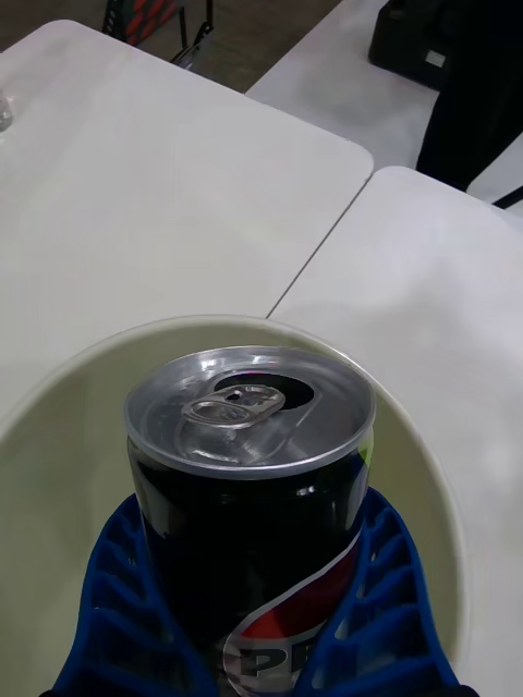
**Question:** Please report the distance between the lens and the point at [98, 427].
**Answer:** Somewhere near 23.0 centimeters.

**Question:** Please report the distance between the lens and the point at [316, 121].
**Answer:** Somewhere near 184.7 centimeters.

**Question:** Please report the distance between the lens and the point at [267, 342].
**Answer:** Somewhere near 21.6 centimeters.

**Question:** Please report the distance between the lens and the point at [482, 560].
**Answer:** Somewhere near 37.4 centimeters.

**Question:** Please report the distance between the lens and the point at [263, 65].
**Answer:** Somewhere near 200.1 centimeters.

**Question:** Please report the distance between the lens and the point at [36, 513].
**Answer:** Somewhere near 20.6 centimeters.

